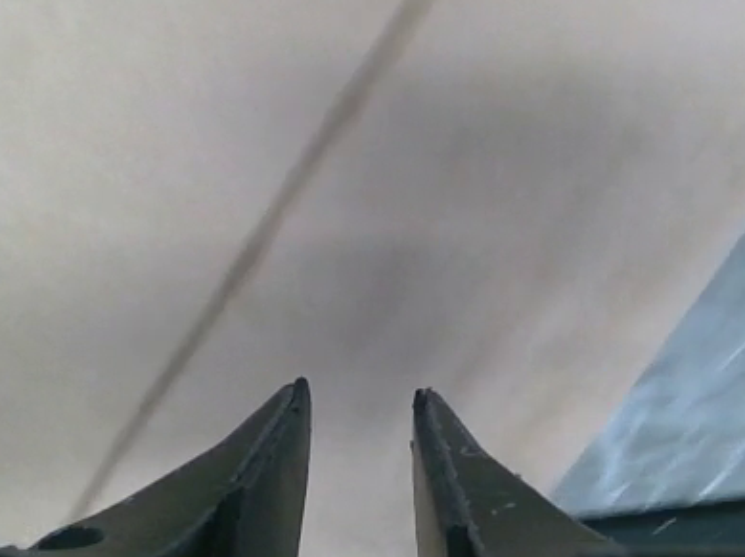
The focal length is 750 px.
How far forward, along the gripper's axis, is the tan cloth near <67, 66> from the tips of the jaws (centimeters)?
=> 6.5
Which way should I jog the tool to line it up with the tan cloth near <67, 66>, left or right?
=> left
